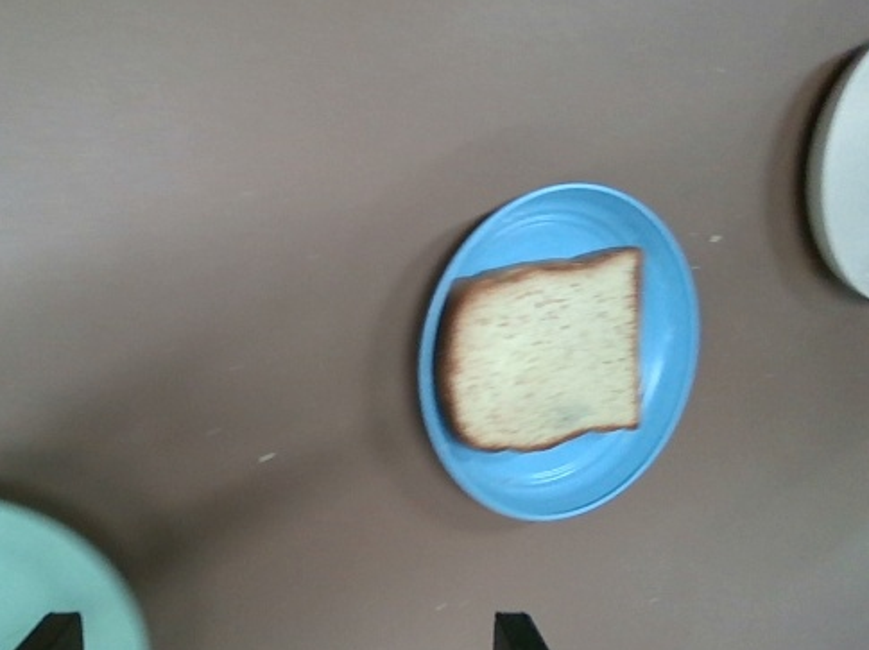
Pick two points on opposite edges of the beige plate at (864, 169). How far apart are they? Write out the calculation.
Physical size ≈ 15.6 cm
Opposite edges: (853, 61), (853, 290)
Size in the image = 290 - 61 = 229 px
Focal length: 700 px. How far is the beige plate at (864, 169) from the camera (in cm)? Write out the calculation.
Depth = focal length * physical size / size in the image = 700 * 15.6 / 229 = 47.7 cm
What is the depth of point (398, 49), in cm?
36.3
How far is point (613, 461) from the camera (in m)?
0.446
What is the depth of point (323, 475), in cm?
38.7
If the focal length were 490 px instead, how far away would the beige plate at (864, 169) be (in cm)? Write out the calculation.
Depth = focal length * physical size / size in the image = 490 * 15.6 / 229 = 33.4 cm
